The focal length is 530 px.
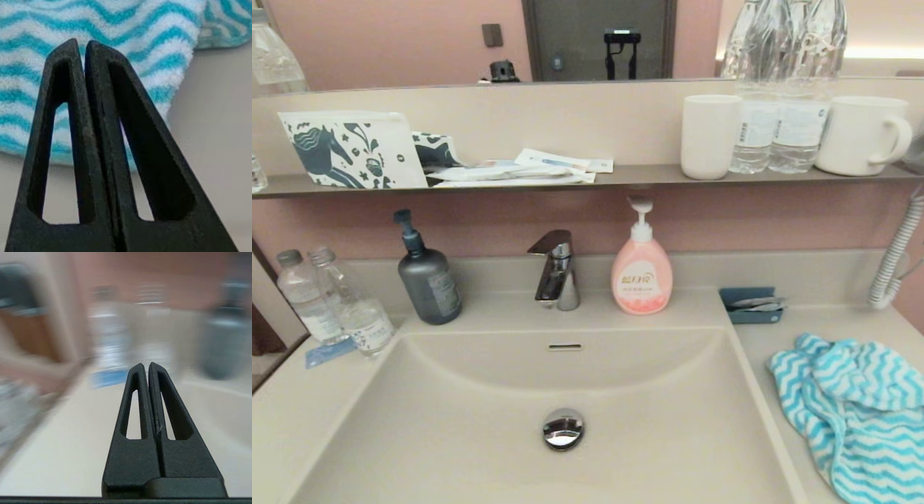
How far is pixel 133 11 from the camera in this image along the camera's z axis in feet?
1.042

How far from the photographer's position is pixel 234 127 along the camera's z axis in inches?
12.44

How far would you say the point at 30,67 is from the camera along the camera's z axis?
30.2 cm

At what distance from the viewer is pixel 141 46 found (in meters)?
0.305

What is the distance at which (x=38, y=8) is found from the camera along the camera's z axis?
31.6 cm

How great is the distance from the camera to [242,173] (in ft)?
0.977
